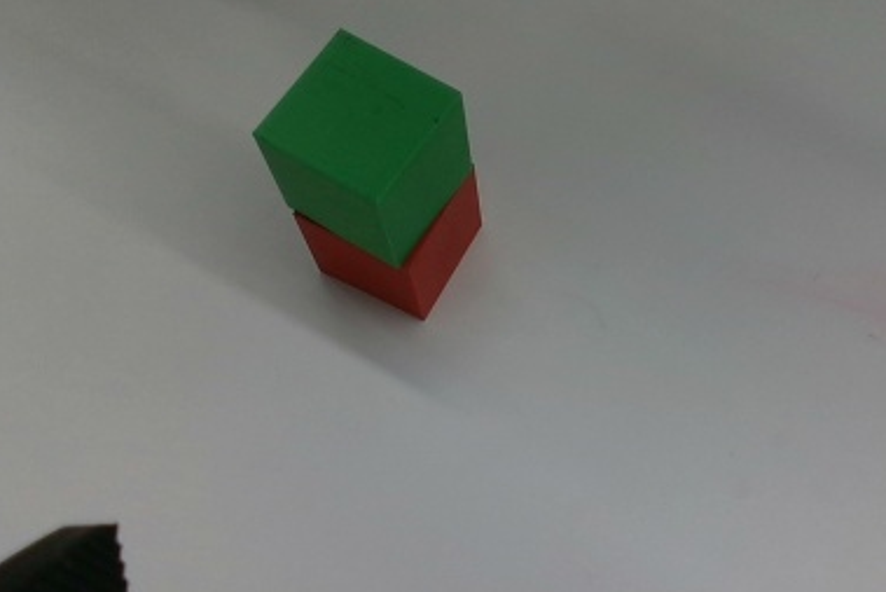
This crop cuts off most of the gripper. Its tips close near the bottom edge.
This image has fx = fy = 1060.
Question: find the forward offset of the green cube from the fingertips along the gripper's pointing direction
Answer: About 23.6 cm.

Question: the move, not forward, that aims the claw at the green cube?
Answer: Left by 6.4 cm, up by 0.4 cm.

